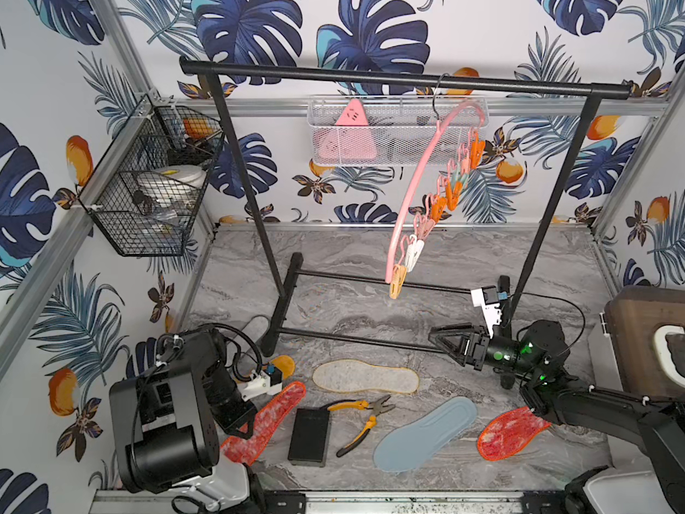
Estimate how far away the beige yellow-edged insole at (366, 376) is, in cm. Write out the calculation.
Physical size ≈ 24.5 cm
Endpoints: (312, 375), (419, 378)
Size in the image = √((419 - 312)² + (378 - 375)²) = 107 px
Focal length ≈ 410 px
Depth = focal length × physical size / size in the image = 410 × 24.5 / 107 = 93.9 cm
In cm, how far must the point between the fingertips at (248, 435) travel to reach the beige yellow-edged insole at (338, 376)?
22.1
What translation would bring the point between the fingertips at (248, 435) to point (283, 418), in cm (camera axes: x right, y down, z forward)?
6.3, -2.3, 3.3
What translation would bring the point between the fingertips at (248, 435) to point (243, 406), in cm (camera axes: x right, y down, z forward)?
1.1, -8.0, -6.4
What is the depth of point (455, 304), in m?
1.070
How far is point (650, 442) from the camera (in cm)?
46.7
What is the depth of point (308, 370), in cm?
94.9
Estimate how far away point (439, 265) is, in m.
1.153
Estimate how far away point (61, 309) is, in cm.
70.3
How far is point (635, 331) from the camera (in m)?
0.785
